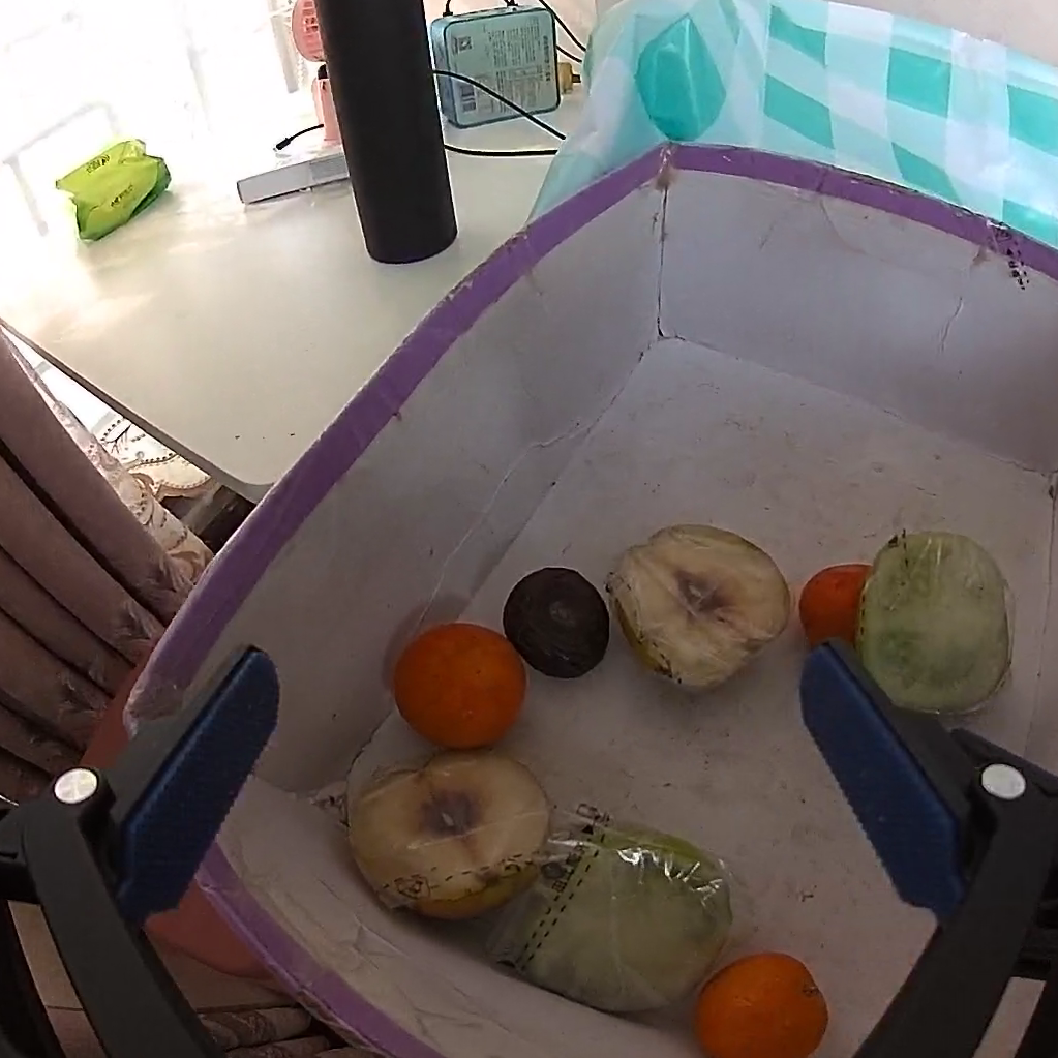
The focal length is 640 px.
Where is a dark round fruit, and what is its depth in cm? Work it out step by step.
Position in the image: (555, 622)
Opposite edges: (525, 576), (592, 670)
Apparent span = sqrt((592 - 525)^2 + (670 - 576)^2) = 115 px
True span ≈ 4.2 cm
Depth = focal length * true span / apparent span = 640 * 4.2 / 115 = 23.4 cm
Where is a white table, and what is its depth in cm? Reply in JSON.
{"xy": [214, 330], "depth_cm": 38.1}
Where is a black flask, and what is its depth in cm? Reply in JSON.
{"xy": [390, 102], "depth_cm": 32.9}
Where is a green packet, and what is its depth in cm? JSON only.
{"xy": [116, 190], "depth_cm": 54.3}
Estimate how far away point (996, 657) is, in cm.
16.0
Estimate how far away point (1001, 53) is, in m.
0.352
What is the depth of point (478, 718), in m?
0.196
